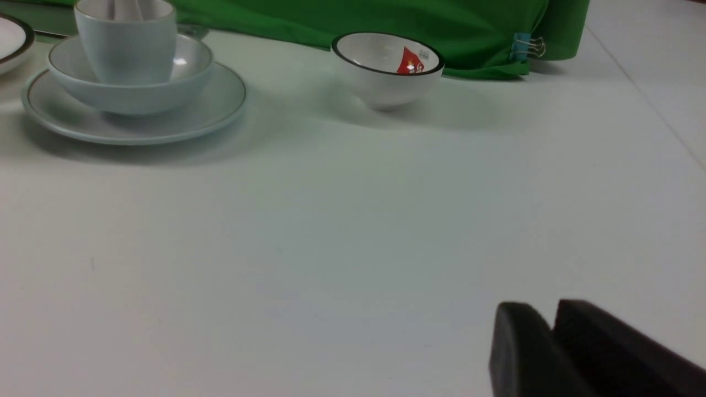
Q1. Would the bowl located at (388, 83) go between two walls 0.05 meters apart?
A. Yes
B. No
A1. B.

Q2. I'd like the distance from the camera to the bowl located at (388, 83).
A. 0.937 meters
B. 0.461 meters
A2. B.

